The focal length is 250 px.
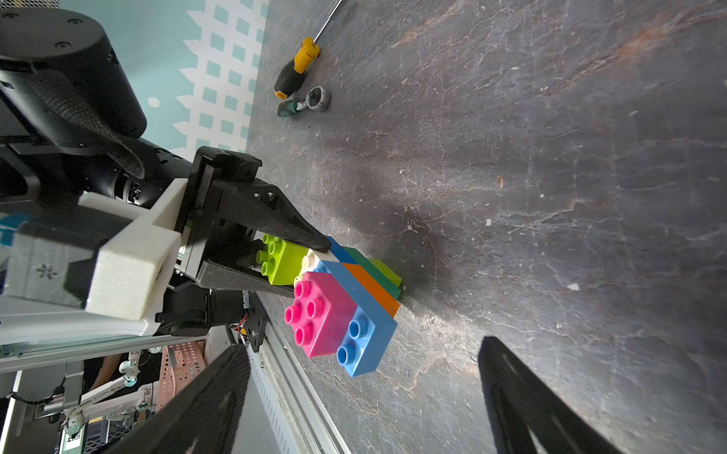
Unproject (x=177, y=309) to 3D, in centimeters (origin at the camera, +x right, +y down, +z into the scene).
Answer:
(-28.3, 13.2, 40.0)

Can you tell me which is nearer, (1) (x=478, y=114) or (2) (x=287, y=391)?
(1) (x=478, y=114)

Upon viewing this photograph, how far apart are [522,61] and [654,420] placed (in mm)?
178

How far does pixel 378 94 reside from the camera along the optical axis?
262 millimetres

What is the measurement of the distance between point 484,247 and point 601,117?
0.09 m

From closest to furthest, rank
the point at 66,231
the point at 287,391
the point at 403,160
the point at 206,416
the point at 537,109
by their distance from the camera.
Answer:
the point at 206,416 < the point at 66,231 < the point at 537,109 < the point at 403,160 < the point at 287,391

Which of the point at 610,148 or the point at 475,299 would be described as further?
the point at 475,299

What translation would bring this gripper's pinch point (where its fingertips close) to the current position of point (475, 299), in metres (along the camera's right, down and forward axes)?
(0.077, -0.002, 0.071)

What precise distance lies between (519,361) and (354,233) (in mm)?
203

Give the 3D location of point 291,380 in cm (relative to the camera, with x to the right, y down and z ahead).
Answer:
(-9.2, 20.9, 35.5)

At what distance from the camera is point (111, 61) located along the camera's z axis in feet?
0.52

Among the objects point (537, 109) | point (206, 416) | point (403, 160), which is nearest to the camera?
point (206, 416)

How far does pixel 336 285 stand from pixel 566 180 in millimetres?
137

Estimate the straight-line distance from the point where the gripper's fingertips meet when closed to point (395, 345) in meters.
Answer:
0.13

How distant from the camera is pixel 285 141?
1.469 ft

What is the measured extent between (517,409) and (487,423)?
0.11 metres

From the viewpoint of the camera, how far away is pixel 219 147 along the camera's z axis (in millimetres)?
689

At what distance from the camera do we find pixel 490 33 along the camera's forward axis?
0.573 ft

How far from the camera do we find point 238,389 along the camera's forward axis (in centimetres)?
9.0

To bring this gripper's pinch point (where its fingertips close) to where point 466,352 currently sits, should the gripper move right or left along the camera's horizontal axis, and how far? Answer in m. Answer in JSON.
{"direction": "right", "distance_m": 0.071}

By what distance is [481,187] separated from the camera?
17.0cm

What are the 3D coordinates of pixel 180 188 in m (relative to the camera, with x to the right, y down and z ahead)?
(-0.121, -0.020, 0.174)

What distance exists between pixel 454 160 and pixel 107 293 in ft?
0.68

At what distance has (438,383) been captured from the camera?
0.18m

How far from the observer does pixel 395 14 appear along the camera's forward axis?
25.3cm

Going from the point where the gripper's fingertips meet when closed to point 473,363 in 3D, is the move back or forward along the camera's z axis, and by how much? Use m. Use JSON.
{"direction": "forward", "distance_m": 0.068}

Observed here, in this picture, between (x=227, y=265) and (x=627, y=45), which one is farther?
(x=227, y=265)
